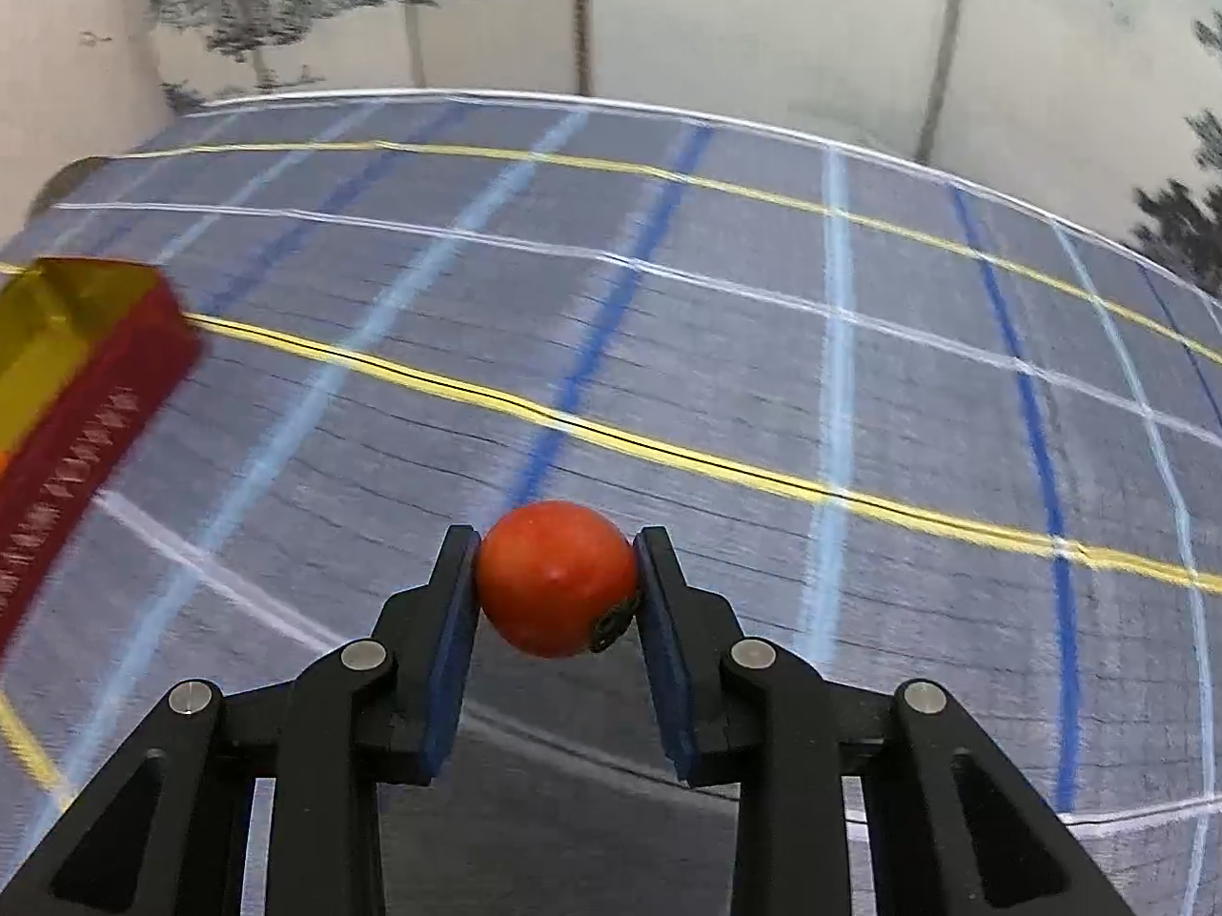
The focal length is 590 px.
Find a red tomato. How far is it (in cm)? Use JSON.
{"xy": [556, 564], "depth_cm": 9.8}
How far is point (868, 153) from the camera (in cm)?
39.2
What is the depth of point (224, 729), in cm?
6.1
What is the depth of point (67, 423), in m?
0.180
